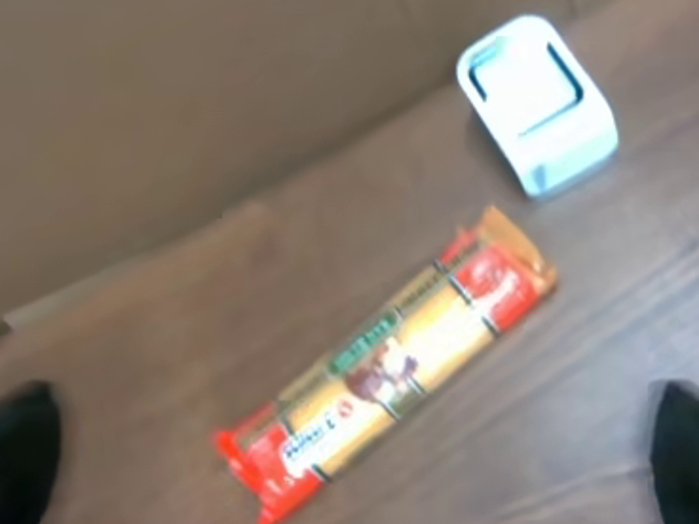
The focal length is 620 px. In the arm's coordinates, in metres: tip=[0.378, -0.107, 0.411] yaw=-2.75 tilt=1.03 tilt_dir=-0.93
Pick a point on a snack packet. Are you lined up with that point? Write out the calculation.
Snack packet: at (382, 367)
Where the gripper would land, going straight down: (571, 520)
Offset right in the picture: about -0.131 m
Offset up in the picture: about 0.116 m
Picture right, in the arm's axes = (cos(yaw), sin(yaw)) = (cos(-2.75), sin(-2.75)) = (-0.924, -0.382)
Picture up, in the arm's axes = (-sin(yaw), cos(yaw)) = (0.382, -0.924)
Move = offset right * picture right + offset up * picture up = -0.131 * (-0.924, -0.382) + 0.116 * (0.382, -0.924) = (0.165, -0.057) m
Goal = tip + move = (0.378, -0.107) + (0.165, -0.057) = (0.543, -0.164) m
Length of the move = sqrt(0.165^2 + (-0.057)^2) = 0.175 m
Lined up (within 0.02 m)? 0.175 >= 0.02, so no
